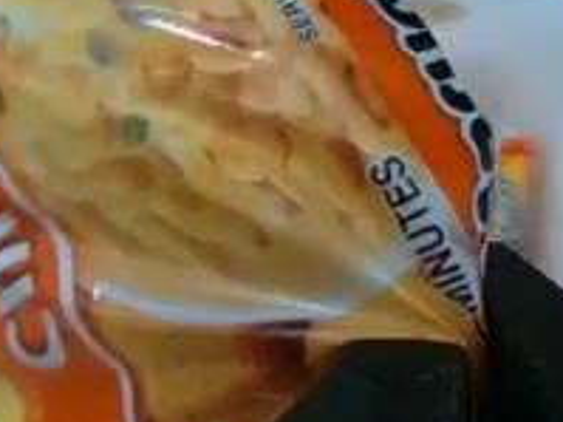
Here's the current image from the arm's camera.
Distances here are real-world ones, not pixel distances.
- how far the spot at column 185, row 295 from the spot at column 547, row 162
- About 21.7cm.
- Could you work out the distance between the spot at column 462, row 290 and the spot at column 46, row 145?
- About 4.7cm.
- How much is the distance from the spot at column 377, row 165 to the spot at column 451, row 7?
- About 19.6cm.
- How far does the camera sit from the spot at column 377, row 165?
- About 9.3cm.
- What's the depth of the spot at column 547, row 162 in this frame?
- About 29.1cm.
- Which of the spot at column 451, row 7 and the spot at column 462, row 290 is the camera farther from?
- The spot at column 451, row 7.
